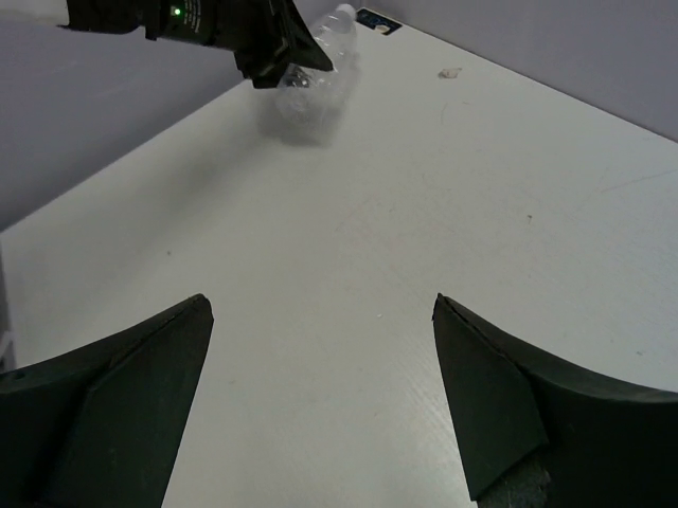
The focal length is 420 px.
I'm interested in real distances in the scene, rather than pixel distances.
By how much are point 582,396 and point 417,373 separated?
0.303 m

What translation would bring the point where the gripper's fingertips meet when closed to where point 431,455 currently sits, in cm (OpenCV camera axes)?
(7.7, 13.4, 16.7)

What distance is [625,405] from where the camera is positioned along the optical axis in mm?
51

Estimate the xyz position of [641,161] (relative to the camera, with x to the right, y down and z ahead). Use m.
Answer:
(0.305, -0.100, 0.415)

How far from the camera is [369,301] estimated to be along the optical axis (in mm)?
404

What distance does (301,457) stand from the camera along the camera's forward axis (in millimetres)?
339

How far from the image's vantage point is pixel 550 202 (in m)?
0.415

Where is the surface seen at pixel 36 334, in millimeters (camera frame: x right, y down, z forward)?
(-360, 89, 487)

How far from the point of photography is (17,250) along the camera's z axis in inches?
23.11

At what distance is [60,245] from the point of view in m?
0.569

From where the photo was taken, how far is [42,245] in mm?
579

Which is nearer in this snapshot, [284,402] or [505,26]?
[284,402]

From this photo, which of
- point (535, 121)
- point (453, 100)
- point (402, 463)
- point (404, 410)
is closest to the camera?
point (402, 463)

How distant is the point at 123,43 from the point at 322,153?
34.6cm

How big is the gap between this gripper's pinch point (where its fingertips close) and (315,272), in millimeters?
290

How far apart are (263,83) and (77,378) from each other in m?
0.496

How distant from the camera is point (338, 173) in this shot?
0.512 metres

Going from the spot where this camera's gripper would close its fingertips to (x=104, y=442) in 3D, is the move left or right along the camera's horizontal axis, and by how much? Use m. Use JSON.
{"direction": "left", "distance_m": 0.041}

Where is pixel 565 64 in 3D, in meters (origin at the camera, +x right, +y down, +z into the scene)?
(0.259, -0.225, 0.470)

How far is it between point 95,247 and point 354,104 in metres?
0.401

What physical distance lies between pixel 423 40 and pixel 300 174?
0.991 ft

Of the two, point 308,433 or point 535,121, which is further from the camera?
point 535,121

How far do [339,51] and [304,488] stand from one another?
0.558 metres

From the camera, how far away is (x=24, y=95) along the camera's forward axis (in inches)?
22.33

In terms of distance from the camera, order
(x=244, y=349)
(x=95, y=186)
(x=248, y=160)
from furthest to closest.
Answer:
(x=95, y=186) → (x=248, y=160) → (x=244, y=349)

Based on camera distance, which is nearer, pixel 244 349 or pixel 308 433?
pixel 308 433

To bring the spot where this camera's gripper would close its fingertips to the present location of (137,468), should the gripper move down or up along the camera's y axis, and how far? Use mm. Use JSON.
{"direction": "down", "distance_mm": 32}
